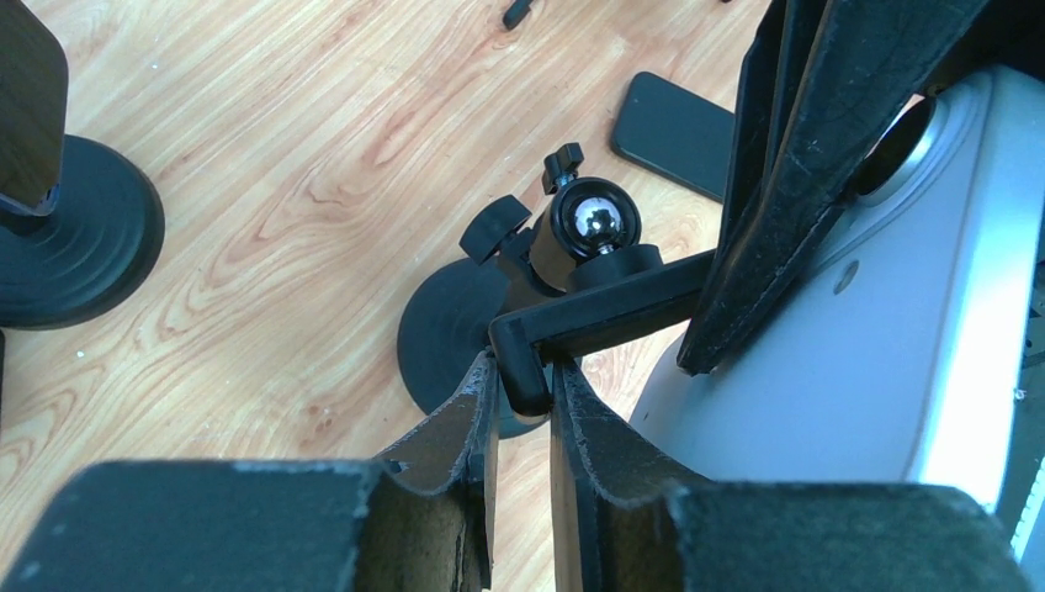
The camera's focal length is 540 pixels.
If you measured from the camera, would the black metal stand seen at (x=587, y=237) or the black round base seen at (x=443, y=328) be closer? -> The black metal stand
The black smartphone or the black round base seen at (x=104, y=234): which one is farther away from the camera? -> The black smartphone
